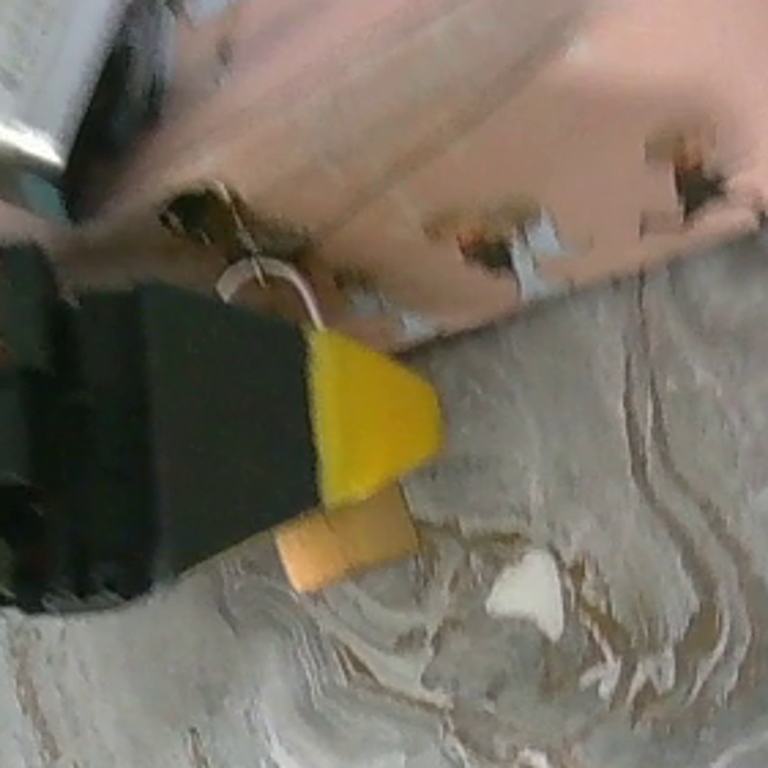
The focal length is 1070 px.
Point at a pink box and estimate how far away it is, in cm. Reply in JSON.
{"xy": [569, 64], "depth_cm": 18.2}
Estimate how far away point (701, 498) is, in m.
0.214
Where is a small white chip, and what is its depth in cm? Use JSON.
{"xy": [520, 591], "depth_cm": 23.9}
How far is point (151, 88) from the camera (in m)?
0.245
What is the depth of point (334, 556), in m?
0.228
